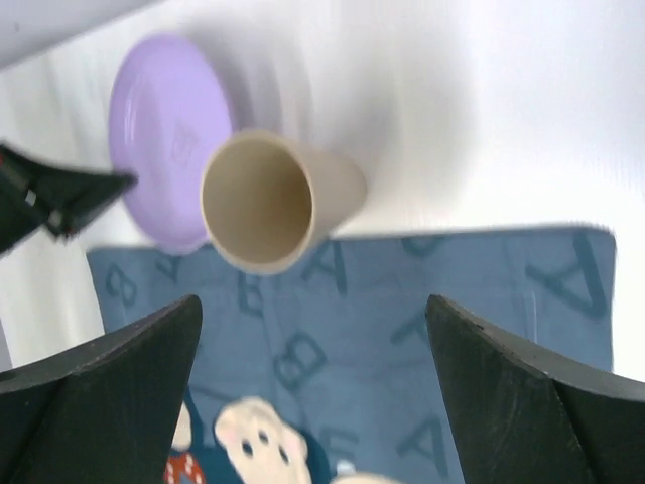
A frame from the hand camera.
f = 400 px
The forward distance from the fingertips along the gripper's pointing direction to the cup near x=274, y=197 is 0.14m.
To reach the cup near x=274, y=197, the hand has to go left.
